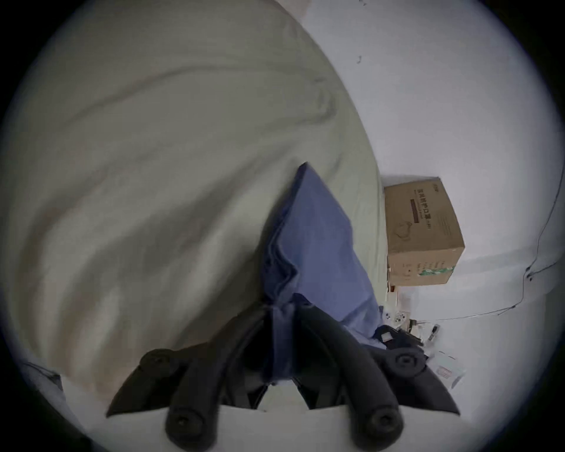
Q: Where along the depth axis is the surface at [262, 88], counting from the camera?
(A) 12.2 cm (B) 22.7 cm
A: A
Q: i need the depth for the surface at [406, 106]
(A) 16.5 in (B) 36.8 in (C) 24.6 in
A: C
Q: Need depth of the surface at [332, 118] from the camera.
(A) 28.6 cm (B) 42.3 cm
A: A
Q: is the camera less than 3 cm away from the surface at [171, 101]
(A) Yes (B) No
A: B
